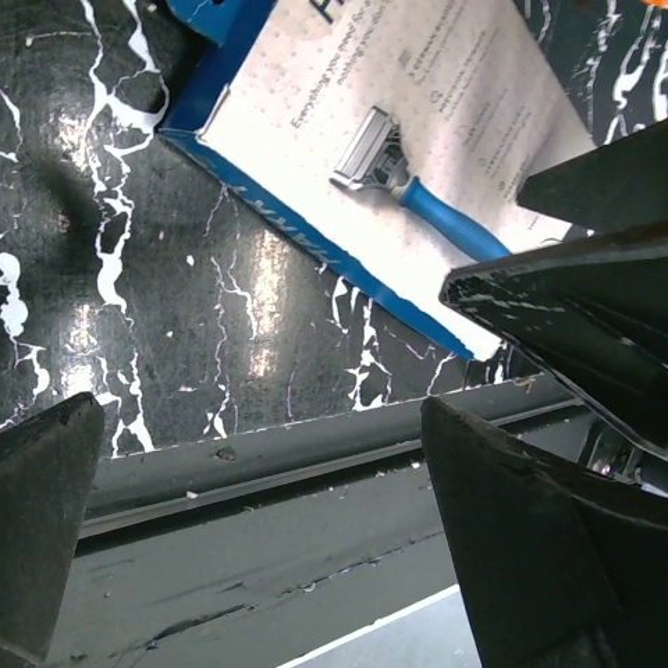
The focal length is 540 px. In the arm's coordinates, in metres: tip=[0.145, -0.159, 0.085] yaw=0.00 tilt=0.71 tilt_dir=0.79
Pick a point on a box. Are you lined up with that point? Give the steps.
Box: pixel (277, 98)
Where the gripper would land if lowered straight down: (164, 325)
Error right in the picture ~ 0.027 m
Error up in the picture ~ 0.080 m
Picture right, in the arm's axes = (cos(yaw), sin(yaw)) = (cos(0.00), sin(0.00)) = (1.000, 0.000)
Picture up, in the arm's axes = (-sin(yaw), cos(yaw)) = (0.000, 1.000)
Move = error right * picture right + error up * picture up = 0.027 * (1.000, 0.000) + 0.080 * (0.000, 1.000) = (0.027, 0.080) m
Goal = tip + move = (0.145, -0.159) + (0.027, 0.080) = (0.172, -0.079) m
Distance to move = sqrt(0.027**2 + 0.080**2) = 0.084 m
Lined up (within 0.02 m)? 0.084 >= 0.02, so no
